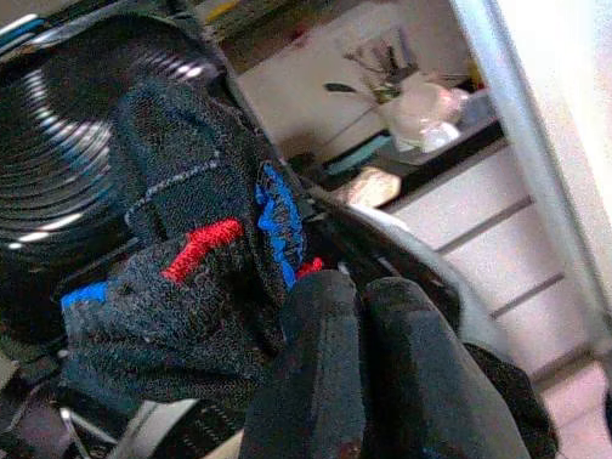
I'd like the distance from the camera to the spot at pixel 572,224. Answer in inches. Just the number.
12.1
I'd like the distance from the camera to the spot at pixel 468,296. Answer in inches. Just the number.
15.8
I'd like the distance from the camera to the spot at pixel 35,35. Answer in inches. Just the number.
26.0
